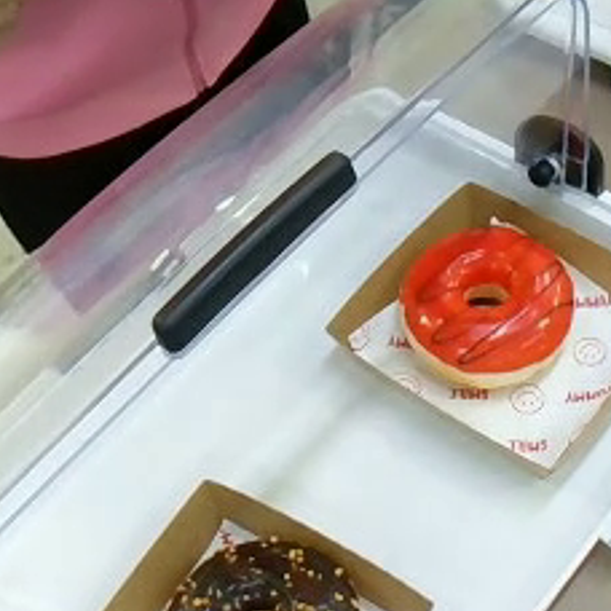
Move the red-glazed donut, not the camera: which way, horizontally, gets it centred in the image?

left

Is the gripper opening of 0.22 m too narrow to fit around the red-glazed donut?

nope

